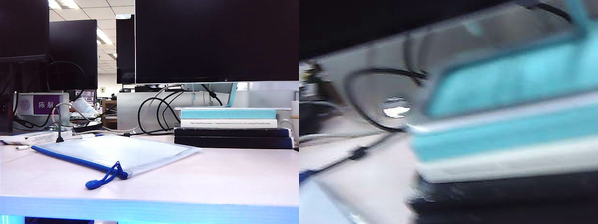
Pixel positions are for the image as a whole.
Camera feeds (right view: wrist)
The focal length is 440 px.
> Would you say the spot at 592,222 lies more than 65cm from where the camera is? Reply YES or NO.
NO.
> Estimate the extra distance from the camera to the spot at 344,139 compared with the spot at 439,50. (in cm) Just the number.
12.1
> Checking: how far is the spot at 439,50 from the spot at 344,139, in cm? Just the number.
23.2
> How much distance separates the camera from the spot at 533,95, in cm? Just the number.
41.2
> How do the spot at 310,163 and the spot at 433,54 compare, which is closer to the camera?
spot at 433,54
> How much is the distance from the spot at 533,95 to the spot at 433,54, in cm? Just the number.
22.9
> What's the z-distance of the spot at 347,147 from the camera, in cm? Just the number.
69.8
